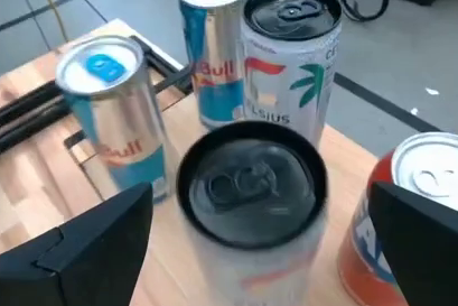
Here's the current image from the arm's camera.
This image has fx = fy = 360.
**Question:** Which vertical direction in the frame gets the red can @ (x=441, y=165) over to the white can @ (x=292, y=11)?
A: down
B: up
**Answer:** B

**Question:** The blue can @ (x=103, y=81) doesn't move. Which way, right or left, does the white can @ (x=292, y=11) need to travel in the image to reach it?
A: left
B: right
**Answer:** A

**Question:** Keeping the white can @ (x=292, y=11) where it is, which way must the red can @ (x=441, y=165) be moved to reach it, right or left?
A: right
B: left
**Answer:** B

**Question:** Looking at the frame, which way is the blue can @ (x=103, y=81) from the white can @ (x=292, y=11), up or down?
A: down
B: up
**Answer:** A

